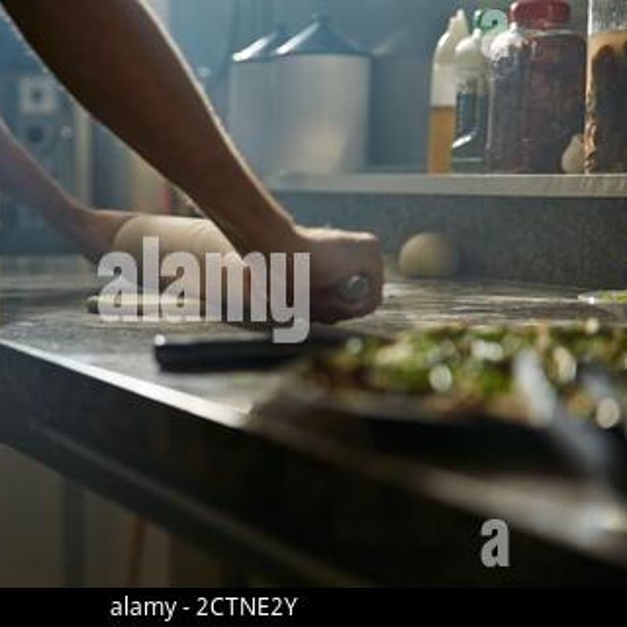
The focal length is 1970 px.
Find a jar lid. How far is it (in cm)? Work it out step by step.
Position in the image: (320, 42)
Endpoints: (277, 49), (359, 46)
Size in pixels = √((359 − 277)² + (49 − 46)²) = 82 px
Actual size ≈ 14.3 cm
Depth = focal length × actual size / size in pixels = 1970 × 14.3 / 82 = 343.5 cm
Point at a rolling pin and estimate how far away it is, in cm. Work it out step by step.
Position in the image: (196, 245)
Endpoints: (122, 226), (367, 289)
Size in pixels = √((367 − 122)² + (289 − 226)²) = 253 px
Actual size ≈ 32.4 cm
Depth = focal length × actual size / size in pixels = 1970 × 32.4 / 253 = 252.3 cm
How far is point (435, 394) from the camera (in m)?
1.70
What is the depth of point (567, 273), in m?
2.76
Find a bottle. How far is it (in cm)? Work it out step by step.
Position in the image: (443, 96)
Endpoints: (435, 173), (459, 10)
Size in pixels = √((459 − 435)² + (173 − 10)²) = 165 px
Actual size ≈ 25.8 cm
Depth = focal length × actual size / size in pixels = 1970 × 25.8 / 165 = 308.0 cm
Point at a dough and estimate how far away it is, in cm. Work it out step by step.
Position in the image: (430, 257)
Endpoints: (400, 257), (457, 257)
Size in pixels = 457 − 400 = 57 px
Actual size ≈ 8.4 cm
Depth = focal length × actual size / size in pixels = 1970 × 8.4 / 57 = 290.3 cm
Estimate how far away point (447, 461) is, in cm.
166.1
